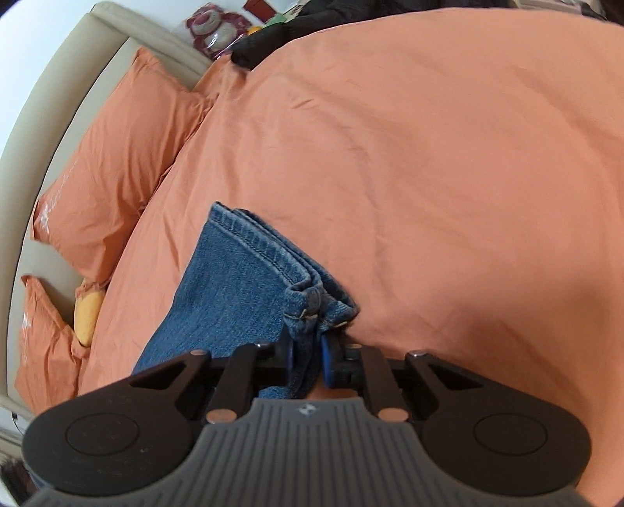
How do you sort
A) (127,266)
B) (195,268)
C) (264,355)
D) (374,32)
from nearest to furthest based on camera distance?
(264,355) < (195,268) < (374,32) < (127,266)

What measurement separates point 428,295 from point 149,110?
0.759m

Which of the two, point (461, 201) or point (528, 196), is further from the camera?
point (461, 201)

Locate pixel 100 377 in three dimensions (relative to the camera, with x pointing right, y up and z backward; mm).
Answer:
(-460, -249, -473)

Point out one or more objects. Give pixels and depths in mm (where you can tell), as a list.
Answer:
- paler stitched hem [273, 257]: 163 mm
- headboard [59, 101]
- bedsheet [429, 176]: 143 mm
- jeans [230, 296]: 182 mm
- pillows [117, 168]: 588 mm
- yellow cushion [89, 312]: 669 mm

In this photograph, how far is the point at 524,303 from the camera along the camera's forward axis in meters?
0.091

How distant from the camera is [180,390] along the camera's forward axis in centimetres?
6.3

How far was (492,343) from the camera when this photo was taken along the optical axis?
0.313 feet

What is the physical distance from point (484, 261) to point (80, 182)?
868 mm

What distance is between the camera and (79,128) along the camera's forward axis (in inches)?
25.61

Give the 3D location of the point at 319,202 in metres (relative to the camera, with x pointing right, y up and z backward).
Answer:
(0.005, 0.042, -0.197)

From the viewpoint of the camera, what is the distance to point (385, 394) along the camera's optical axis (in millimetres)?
65

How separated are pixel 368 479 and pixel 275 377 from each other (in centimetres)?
5.6

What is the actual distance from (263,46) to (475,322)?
60.8cm

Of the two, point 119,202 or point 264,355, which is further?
point 119,202

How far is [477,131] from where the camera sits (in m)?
0.129

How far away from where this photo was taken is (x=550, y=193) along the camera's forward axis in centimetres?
9.4

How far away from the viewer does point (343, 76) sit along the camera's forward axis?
24.9 centimetres
